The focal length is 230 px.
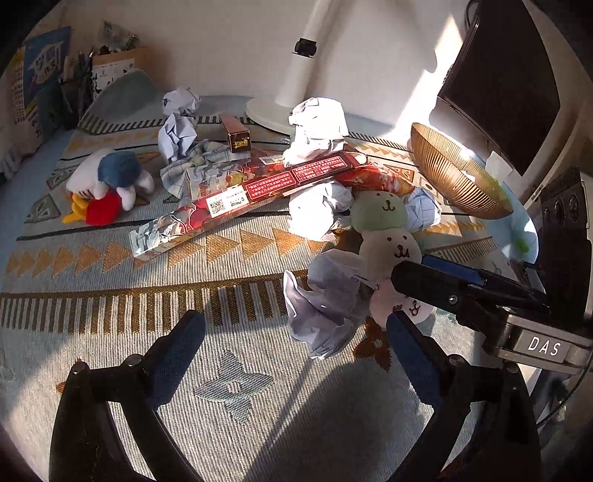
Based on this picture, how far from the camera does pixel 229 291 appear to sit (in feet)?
0.459

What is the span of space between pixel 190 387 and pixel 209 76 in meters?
0.454

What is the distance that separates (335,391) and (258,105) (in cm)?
38.5

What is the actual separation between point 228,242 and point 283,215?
0.056 metres

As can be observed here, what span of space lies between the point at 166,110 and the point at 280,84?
0.193m

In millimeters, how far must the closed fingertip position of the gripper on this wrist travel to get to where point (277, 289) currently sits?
24

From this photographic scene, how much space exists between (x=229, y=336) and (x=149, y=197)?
137 mm

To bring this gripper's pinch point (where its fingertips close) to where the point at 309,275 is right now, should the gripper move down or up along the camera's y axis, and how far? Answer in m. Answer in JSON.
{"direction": "up", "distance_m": 0.020}

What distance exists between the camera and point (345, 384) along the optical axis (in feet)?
0.396

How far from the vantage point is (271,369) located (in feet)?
0.384

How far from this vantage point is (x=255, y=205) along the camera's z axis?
5.33 inches

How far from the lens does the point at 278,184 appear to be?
0.449ft

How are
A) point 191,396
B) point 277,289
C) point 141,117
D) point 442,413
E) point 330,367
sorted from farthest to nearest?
point 141,117 > point 277,289 > point 330,367 > point 191,396 > point 442,413

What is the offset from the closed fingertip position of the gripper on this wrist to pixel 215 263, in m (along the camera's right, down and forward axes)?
(-0.054, -0.024, 0.019)

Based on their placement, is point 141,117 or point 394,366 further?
point 141,117

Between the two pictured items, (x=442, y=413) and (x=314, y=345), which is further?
(x=314, y=345)

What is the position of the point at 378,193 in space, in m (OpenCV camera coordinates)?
(0.067, -0.043, 0.169)

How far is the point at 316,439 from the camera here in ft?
0.311

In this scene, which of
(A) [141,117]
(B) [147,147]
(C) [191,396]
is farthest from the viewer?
(A) [141,117]

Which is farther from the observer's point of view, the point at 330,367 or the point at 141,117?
the point at 141,117

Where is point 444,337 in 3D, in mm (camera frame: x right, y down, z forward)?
(135, 81, 160)

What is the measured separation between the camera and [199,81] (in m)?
0.311

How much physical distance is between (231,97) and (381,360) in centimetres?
45.5

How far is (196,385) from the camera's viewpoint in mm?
99

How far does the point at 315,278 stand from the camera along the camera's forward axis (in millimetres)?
117

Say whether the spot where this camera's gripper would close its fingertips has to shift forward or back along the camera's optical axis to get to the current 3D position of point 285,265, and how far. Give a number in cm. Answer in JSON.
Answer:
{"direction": "forward", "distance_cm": 3.4}

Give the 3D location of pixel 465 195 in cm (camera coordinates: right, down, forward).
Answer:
(26.2, -8.0, 27.0)
